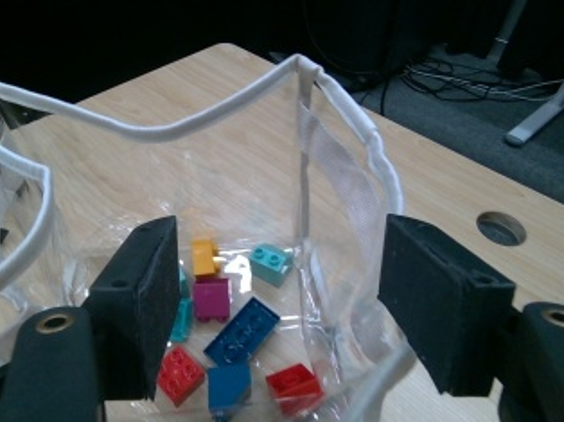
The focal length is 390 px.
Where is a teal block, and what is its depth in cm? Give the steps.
Pixel: (270, 259)
Edges: (250, 254), (287, 272)
Size in pixels = sqrt((287 - 250)**2 + (272 - 254)**2) = 41 px
Actual size ~ 3.8 cm
Depth = focal length * actual size / size in pixels = 390 * 3.8 / 41 = 36.1 cm
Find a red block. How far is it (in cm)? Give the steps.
Pixel: (180, 374)
Edges: (162, 388), (194, 359)
Size in pixels = sqrt((194 - 162)**2 + (388 - 359)**2) = 43 px
Actual size ~ 3.2 cm
Depth = focal length * actual size / size in pixels = 390 * 3.2 / 43 = 29.0 cm
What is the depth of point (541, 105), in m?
1.696
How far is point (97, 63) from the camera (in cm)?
121.1
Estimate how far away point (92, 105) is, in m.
0.582
